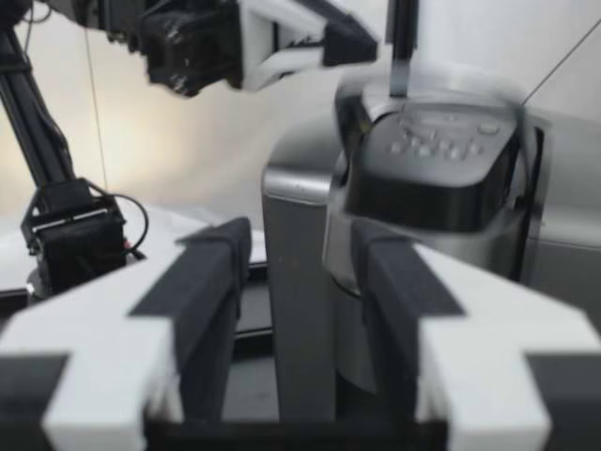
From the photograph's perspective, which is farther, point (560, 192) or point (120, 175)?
point (120, 175)

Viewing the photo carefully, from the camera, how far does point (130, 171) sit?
3.309ft

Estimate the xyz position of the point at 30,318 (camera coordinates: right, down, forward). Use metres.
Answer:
(-0.032, 0.010, 0.071)

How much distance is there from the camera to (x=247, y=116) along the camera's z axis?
910 mm

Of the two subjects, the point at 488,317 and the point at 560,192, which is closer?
the point at 488,317

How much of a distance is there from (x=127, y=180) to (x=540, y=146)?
77.0 cm

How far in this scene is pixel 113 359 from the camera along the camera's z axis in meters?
0.063

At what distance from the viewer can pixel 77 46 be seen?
922 millimetres

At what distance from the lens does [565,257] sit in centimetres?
35.0

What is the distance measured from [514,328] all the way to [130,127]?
38.17 inches

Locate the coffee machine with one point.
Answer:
[423,188]

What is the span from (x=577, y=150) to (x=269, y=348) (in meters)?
0.410

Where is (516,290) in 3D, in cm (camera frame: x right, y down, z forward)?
(2.9, 0.7, 7.9)

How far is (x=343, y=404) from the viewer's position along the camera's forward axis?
17.27 inches

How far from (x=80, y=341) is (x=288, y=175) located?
334mm

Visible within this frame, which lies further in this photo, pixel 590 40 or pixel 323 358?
pixel 590 40

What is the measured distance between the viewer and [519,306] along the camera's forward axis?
0.074m

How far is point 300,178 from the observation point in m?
0.392
